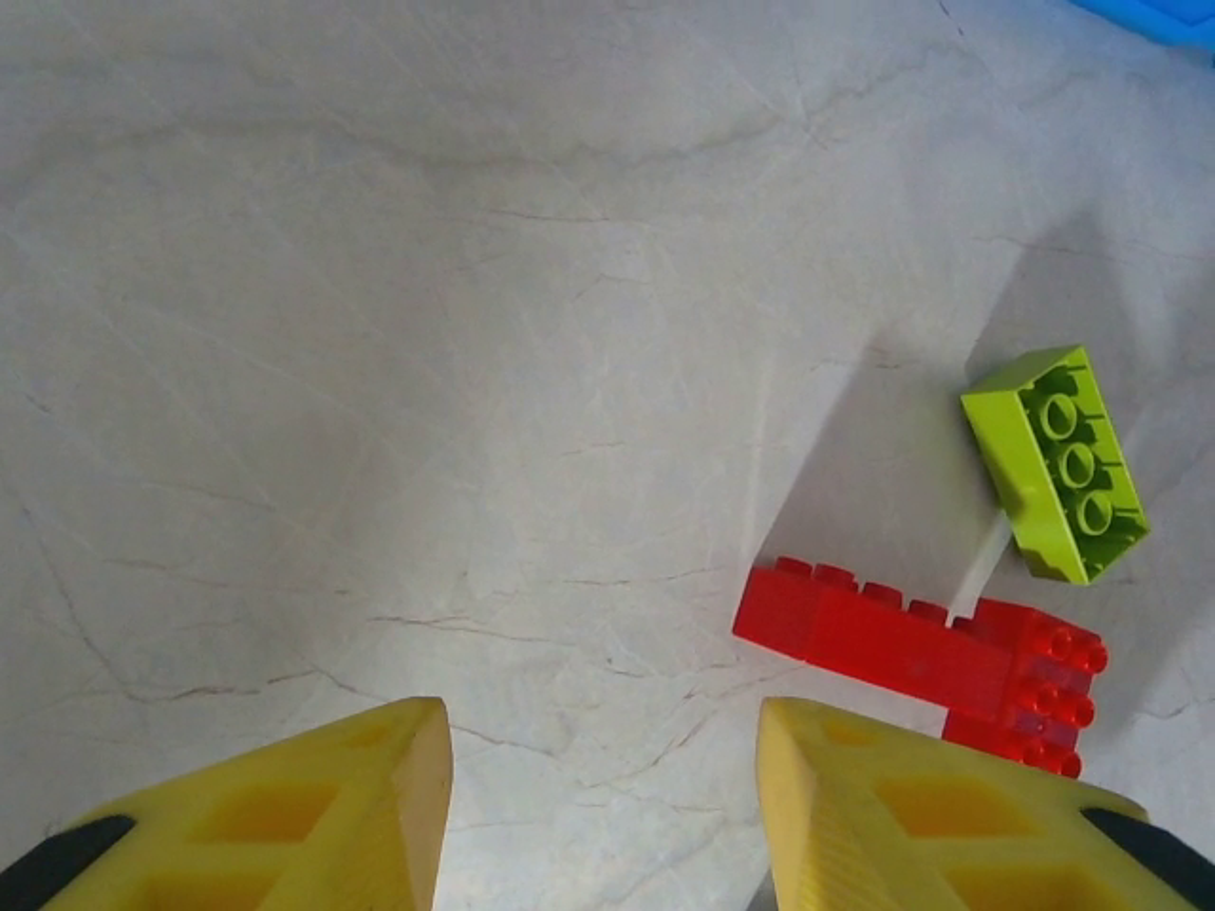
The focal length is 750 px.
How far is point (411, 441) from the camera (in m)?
0.169
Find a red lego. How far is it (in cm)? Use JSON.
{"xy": [1010, 672], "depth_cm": 21.1}
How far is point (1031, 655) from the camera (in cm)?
21.1
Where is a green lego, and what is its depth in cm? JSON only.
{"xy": [1039, 422], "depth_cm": 21.1}
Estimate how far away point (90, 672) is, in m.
0.146
